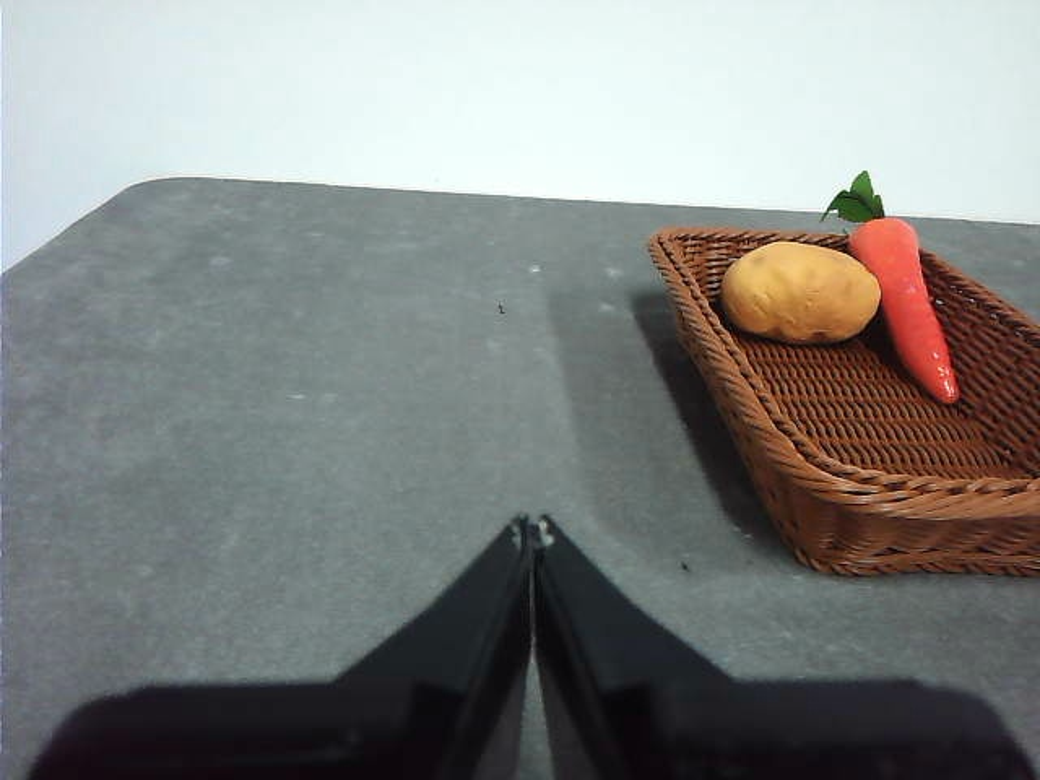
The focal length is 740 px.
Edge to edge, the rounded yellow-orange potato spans 6.0 cm.
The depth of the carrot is 47.0 cm.
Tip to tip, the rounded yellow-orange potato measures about 9.1 cm.
